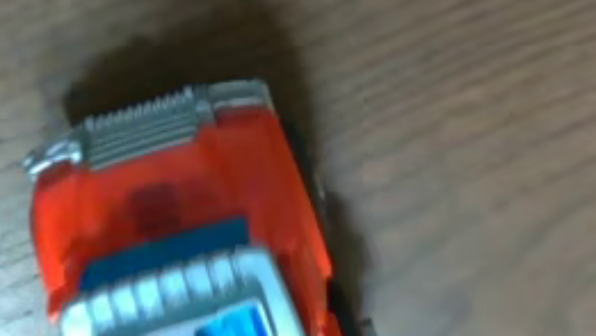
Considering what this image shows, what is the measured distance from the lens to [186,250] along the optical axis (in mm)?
126

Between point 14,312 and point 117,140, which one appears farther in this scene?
point 14,312

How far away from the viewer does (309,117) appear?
181 millimetres

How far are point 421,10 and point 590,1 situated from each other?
40mm

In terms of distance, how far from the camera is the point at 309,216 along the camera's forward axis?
146 mm

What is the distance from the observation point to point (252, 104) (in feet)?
0.502

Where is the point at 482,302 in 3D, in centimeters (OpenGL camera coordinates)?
(4.7, -3.5, -20.0)

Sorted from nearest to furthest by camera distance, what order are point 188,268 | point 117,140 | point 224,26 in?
point 188,268 → point 117,140 → point 224,26

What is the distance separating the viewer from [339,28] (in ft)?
0.576

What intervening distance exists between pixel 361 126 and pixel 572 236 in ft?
0.204

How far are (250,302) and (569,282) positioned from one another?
113mm

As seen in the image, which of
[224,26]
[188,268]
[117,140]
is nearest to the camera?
[188,268]

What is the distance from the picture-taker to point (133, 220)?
5.30 inches

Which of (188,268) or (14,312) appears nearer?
(188,268)

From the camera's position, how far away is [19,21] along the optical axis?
166 mm

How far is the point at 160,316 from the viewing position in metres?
0.120

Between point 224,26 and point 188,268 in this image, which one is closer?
point 188,268

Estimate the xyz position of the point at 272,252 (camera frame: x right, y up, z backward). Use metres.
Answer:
(-0.005, -0.014, -0.127)

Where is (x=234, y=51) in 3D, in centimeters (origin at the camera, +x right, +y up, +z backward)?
(-1.5, 2.7, -17.4)

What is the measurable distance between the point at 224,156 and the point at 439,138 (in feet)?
0.220

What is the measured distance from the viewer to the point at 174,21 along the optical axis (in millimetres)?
171

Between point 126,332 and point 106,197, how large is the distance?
29 mm

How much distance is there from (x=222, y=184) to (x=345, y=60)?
56mm
